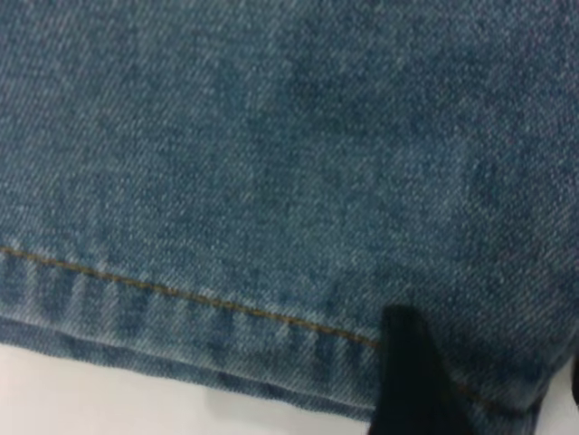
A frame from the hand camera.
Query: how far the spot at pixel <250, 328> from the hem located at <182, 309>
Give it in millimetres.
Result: 17 millimetres.
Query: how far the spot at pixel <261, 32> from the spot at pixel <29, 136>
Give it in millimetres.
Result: 56 millimetres.
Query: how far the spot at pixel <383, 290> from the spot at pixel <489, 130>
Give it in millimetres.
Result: 41 millimetres.
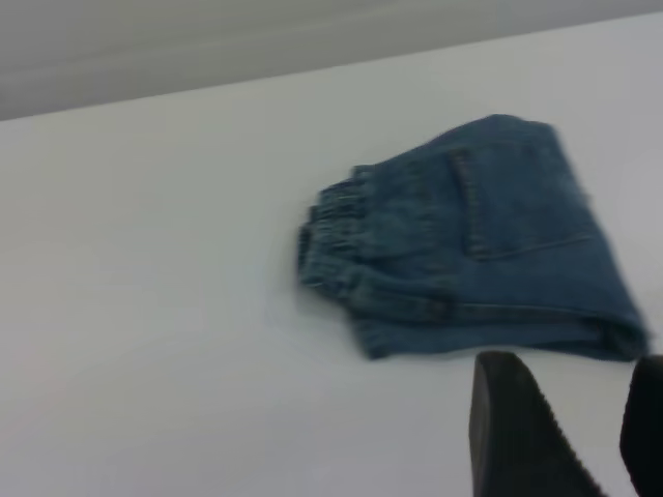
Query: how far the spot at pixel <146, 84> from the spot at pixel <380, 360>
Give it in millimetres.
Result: 466 millimetres.
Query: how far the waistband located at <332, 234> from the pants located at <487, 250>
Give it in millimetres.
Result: 137 millimetres.
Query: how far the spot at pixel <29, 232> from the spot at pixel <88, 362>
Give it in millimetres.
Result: 159 millimetres.
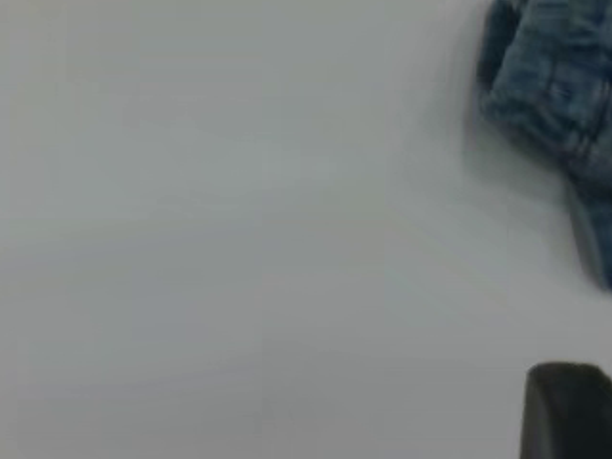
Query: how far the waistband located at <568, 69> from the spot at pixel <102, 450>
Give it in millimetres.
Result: 241 millimetres.
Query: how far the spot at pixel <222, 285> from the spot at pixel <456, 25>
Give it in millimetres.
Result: 174 millimetres.
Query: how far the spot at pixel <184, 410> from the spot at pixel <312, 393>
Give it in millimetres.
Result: 50 millimetres.
